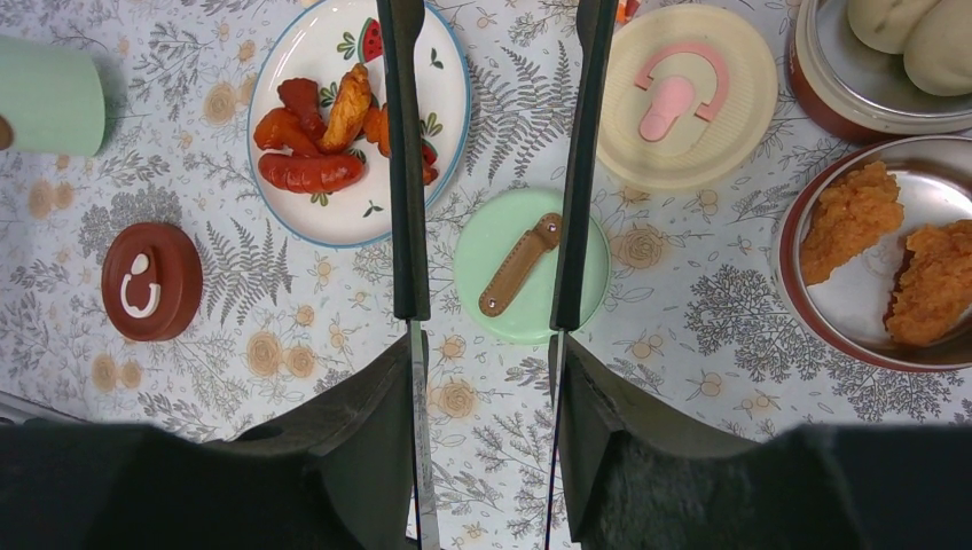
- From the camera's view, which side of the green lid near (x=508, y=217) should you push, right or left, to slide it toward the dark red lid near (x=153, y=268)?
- right
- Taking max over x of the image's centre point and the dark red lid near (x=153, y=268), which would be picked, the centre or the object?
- the centre
